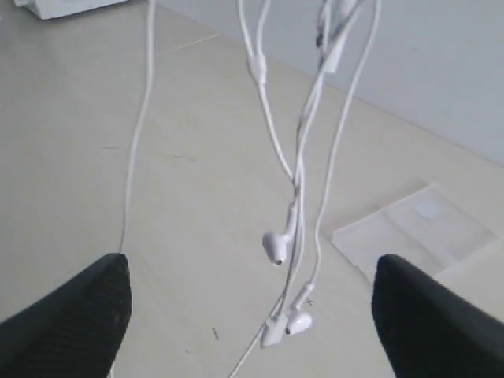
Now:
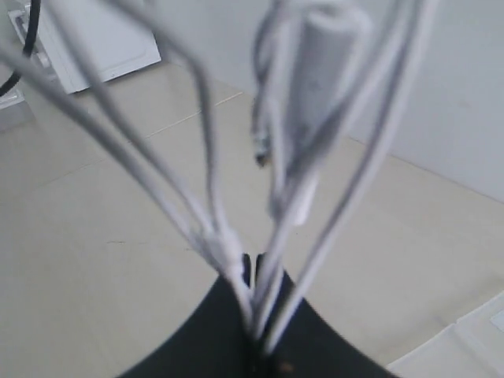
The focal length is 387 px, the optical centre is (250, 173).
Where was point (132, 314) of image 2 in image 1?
[131, 199]
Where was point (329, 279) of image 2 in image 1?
[295, 180]
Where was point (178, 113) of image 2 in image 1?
[158, 46]
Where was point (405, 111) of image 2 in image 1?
[366, 55]
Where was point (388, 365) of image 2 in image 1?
[337, 233]
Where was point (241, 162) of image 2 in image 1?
[220, 92]
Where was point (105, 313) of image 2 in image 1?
[106, 198]
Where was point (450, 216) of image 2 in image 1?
[392, 141]
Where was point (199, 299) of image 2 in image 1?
[189, 191]
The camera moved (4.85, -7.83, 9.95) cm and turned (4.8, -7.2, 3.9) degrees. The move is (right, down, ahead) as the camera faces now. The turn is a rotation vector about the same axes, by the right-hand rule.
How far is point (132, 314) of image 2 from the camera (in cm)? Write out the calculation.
Same point in image 1: (131, 199)
Lens distortion: small
Corrected for the turn = (131, 199) rotated by (-4.8, 7.2, -3.9) degrees = (185, 237)
Parallax in y = 237 - 314 = -77 px
Pixels from centre = 237 - 173 = 64 px
Depth = (focal length · move down - pixels from centre · move ahead) / parallax = (387 · (-7.83) - 64 · 9.95) / (-77) = (-3030.21 - 636.8) / (-77) = -3667.01 / (-77) = 47.6 cm
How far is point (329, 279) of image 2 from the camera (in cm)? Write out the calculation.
Same point in image 1: (295, 180)
Lens distortion: small
Corrected for the turn = (295, 180) rotated by (-4.8, 7.2, -3.9) degrees = (347, 208)
Parallax in y = 208 - 279 = -71 px
Pixels from centre = 208 - 173 = 35 px
Depth = (focal length · move down - pixels from centre · move ahead) / parallax = (387 · (-7.83) - 35 · 9.95) / (-71) = (-3030.21 - 348.25) / (-71) = -3378.46 / (-71) = 47.6 cm
